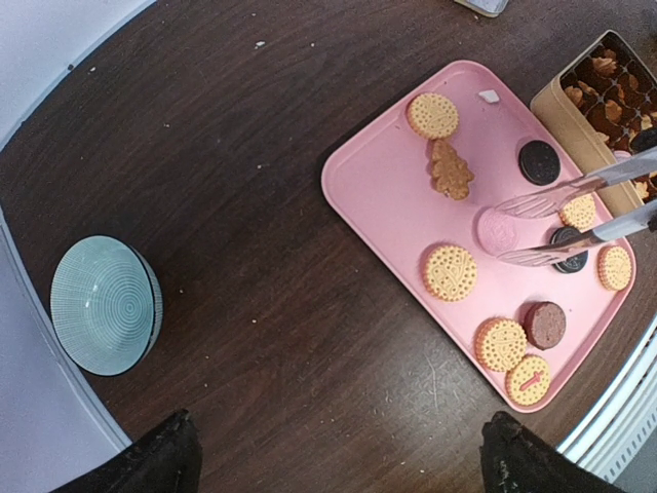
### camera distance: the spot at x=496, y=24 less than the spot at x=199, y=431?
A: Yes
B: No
B

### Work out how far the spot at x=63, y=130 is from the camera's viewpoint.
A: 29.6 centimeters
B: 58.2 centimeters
A

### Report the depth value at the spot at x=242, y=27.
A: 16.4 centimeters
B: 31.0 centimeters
B

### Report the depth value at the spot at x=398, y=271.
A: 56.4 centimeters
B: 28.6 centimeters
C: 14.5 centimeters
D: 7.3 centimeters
B

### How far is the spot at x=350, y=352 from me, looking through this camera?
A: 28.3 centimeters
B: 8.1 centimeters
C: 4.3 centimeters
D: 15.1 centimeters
A

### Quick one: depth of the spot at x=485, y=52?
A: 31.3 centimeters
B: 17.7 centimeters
A

